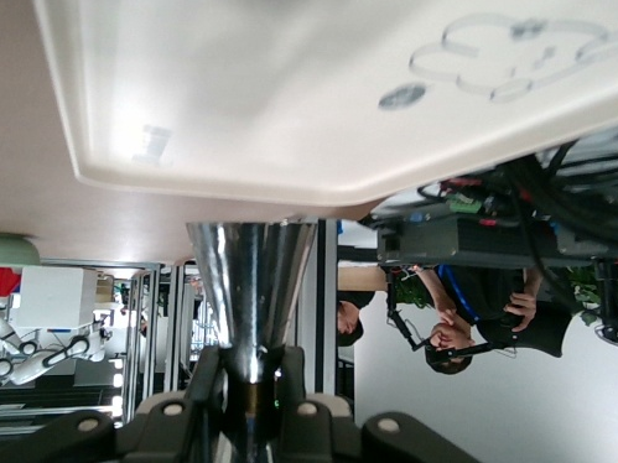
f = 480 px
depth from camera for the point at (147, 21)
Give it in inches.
6 in
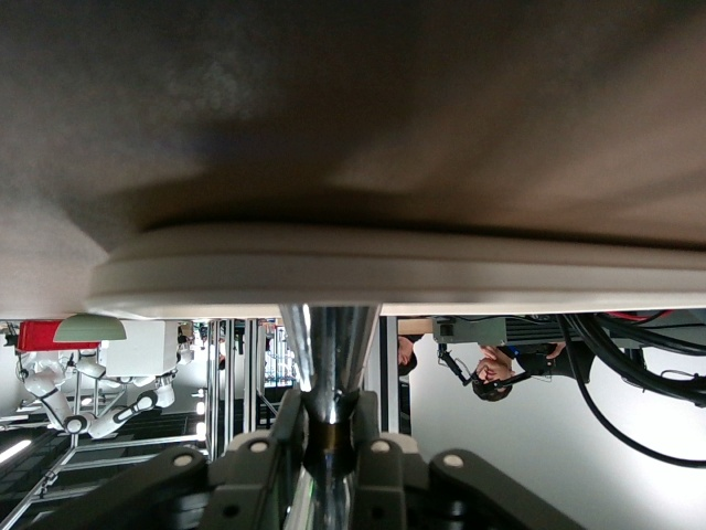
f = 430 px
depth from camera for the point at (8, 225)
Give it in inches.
3 in
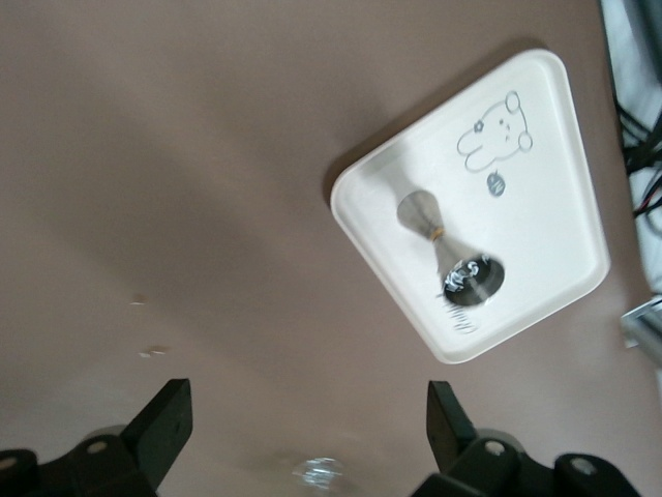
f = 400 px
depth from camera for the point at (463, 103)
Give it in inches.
13 in
